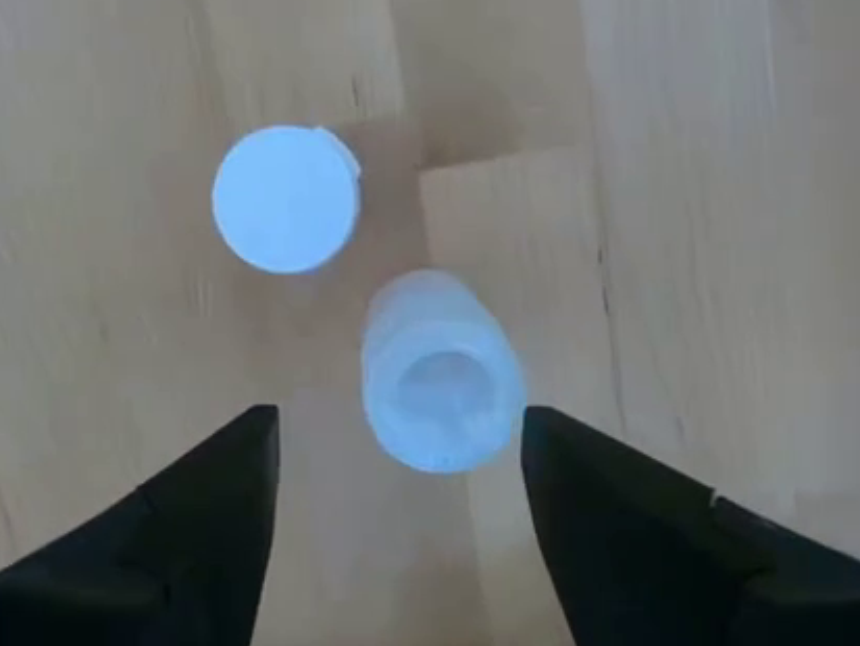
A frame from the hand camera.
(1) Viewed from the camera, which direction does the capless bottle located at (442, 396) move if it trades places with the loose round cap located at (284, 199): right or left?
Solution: left
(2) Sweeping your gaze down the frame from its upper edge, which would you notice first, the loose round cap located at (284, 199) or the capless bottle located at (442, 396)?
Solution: the loose round cap
